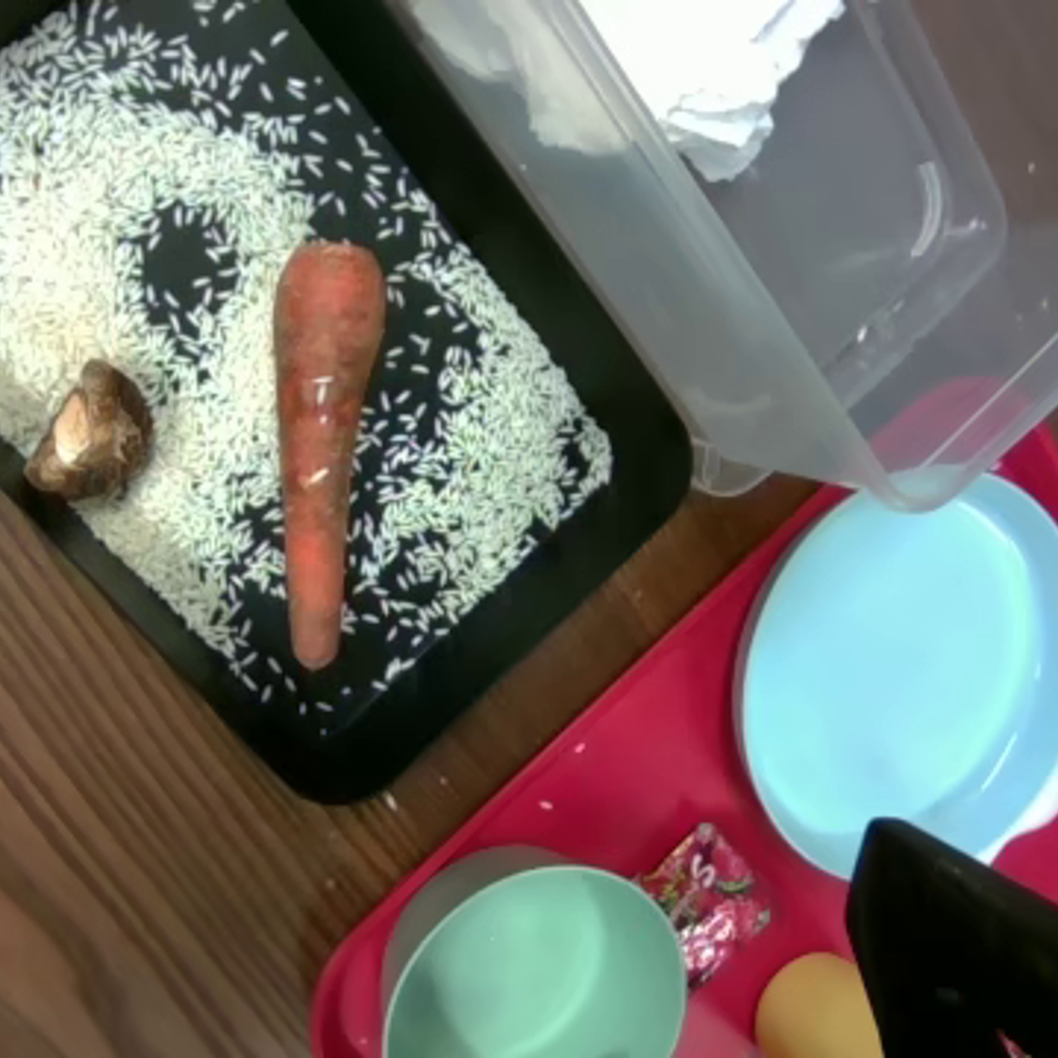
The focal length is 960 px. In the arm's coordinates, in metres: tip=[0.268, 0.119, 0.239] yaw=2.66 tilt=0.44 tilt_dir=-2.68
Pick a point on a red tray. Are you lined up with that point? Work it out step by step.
Red tray: pixel (639, 774)
Spot straight below the gripper: (199, 556)
Gap right in the image ≈ 0.178 m
Gap up in the image ≈ -0.097 m
Image right, in the arm's axes = (cos(yaw), sin(yaw)) = (cos(2.66), sin(2.66)) = (-0.886, 0.463)
Image up, in the arm's axes = (-sin(yaw), cos(yaw)) = (-0.463, -0.886)
Move = gap right × image right + gap up × image up = 0.178 × (-0.886, 0.463) + (-0.097) × (-0.463, -0.886) = (-0.113, 0.168) m
Target = tip + move = (0.268, 0.119) + (-0.113, 0.168) = (0.155, 0.287) m
Length of the move = √((-0.113)² + 0.168²) = 0.202 m
Lined up (within 0.02 m)? 0.202 ≥ 0.02, so no
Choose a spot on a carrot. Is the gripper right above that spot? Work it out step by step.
Carrot: pixel (330, 298)
Spot straight below the gripper: (199, 556)
Gap right in the image ≈ 0.039 m
Gap up in the image ≈ 0.086 m
Image right, in the arm's axes = (cos(yaw), sin(yaw)) = (cos(2.66), sin(2.66)) = (-0.886, 0.463)
Image up, in the arm's axes = (-sin(yaw), cos(yaw)) = (-0.463, -0.886)
Move = gap right × image right + gap up × image up = 0.039 × (-0.886, 0.463) + 0.086 × (-0.463, -0.886) = (-0.074, -0.058) m
Target = tip + move = (0.268, 0.119) + (-0.074, -0.058) = (0.194, 0.061) m
Length of the move = √((-0.074)² + (-0.058)²) = 0.094 m
Lined up (within 0.02 m)? 0.094 ≥ 0.02, so no
